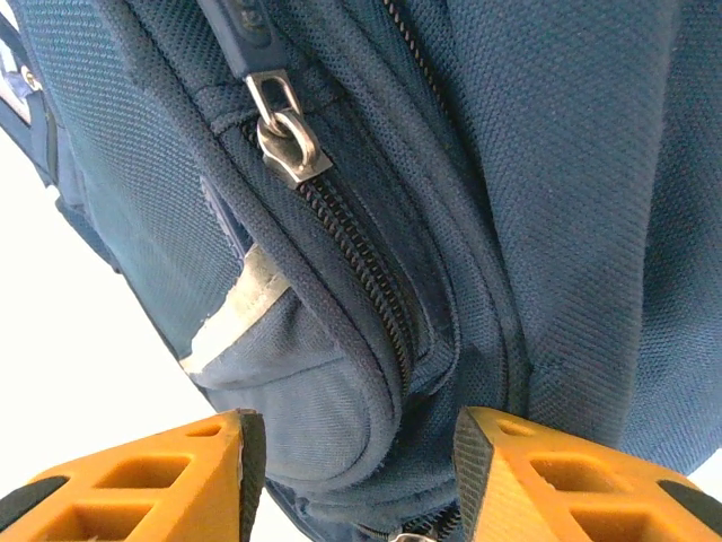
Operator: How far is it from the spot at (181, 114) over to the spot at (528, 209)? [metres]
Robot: 0.058 metres
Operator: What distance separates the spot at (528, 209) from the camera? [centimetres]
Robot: 7.3 centimetres
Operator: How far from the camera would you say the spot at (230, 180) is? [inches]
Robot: 2.9 inches
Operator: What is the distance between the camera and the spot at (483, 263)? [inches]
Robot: 3.2 inches
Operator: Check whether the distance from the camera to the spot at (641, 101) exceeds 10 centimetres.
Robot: nope
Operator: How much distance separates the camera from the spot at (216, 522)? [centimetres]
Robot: 6.7 centimetres
